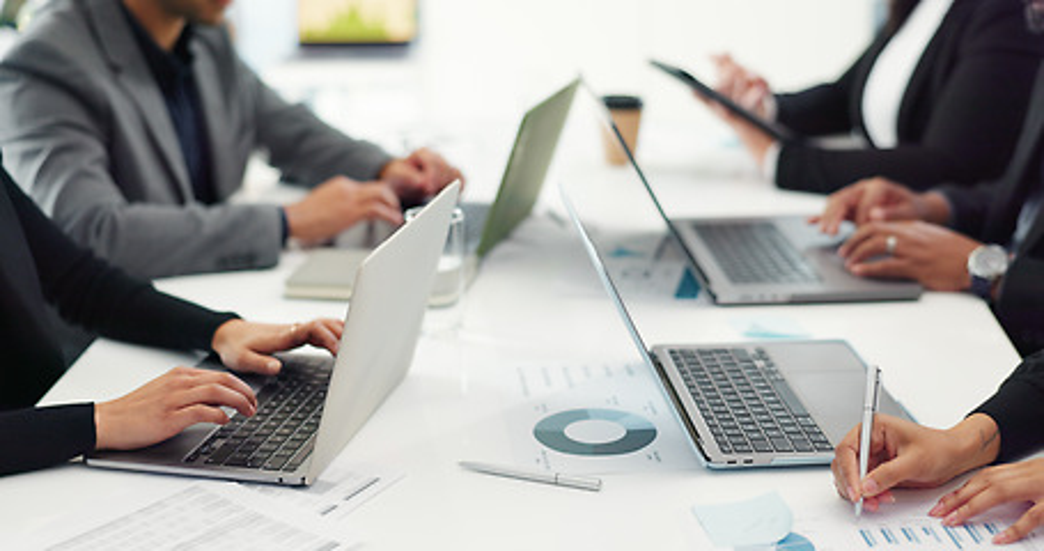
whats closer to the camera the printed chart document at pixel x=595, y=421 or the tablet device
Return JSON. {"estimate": "printed chart document"}
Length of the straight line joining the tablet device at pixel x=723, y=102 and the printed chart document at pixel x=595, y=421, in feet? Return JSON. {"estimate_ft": 2.8}
